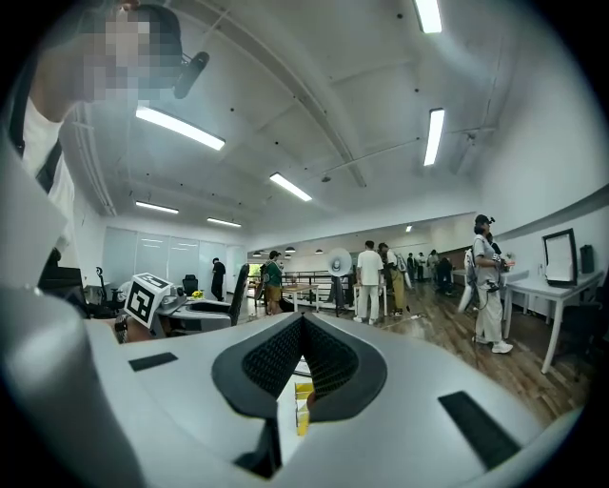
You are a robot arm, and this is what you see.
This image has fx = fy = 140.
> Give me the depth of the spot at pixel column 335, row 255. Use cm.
approximately 77.7 cm
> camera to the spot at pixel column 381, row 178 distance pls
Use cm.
approximately 337.5 cm
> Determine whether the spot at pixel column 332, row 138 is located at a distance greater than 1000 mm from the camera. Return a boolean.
true
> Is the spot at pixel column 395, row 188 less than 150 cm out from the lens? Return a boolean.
false
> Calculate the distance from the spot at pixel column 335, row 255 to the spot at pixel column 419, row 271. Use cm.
approximately 682.0 cm
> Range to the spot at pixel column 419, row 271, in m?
approximately 5.342 m
